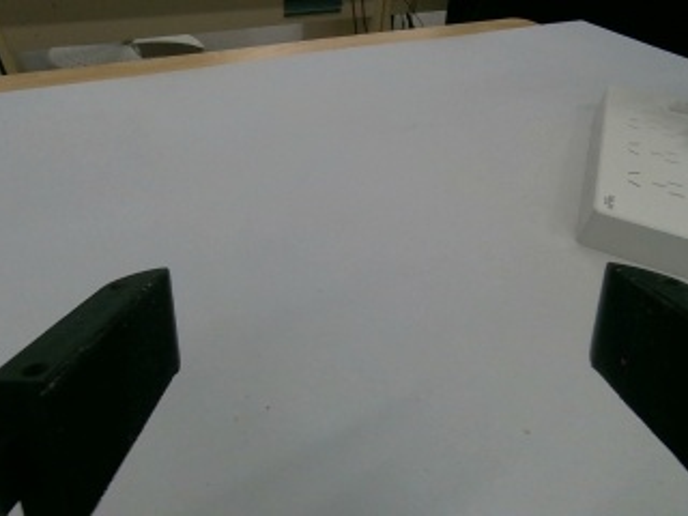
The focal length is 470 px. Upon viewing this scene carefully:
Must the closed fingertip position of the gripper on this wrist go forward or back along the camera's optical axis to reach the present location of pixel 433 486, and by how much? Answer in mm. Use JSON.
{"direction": "forward", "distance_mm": 46}

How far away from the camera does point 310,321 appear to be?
21.0cm

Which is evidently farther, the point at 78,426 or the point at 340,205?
the point at 340,205

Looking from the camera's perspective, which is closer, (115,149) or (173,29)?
(115,149)

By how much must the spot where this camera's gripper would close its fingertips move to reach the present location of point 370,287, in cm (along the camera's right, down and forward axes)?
(0.6, 0.7, 11.6)

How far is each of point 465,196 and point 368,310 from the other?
11.9cm

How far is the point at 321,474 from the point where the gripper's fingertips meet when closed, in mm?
82

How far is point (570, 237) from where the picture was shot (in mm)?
271

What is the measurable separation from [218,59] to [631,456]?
46.7 centimetres

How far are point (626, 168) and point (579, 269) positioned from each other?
0.088 meters

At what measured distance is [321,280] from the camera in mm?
230

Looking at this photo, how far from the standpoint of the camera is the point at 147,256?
0.764 ft

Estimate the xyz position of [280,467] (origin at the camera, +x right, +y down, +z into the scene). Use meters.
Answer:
(-0.022, 0.072, 0.160)

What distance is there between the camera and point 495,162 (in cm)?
33.0

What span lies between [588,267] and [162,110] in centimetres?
31.2

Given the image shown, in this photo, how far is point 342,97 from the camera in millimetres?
395

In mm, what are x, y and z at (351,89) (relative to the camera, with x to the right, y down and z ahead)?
(6, -148, 410)

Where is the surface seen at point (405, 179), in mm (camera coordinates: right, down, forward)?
(40, -51, 306)

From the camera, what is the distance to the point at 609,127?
333mm

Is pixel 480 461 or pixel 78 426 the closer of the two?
pixel 78 426

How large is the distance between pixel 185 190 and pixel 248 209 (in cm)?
4.3

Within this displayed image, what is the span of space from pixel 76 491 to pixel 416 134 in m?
0.328

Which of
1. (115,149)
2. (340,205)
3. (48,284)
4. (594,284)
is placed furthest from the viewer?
(115,149)

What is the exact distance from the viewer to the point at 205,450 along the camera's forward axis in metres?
0.163

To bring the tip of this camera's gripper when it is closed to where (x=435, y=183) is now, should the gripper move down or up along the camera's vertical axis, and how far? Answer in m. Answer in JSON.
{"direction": "up", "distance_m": 0.056}

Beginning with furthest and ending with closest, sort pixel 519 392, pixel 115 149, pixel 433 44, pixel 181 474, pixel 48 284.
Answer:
pixel 433 44
pixel 115 149
pixel 48 284
pixel 519 392
pixel 181 474

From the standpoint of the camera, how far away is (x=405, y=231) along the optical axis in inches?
10.41
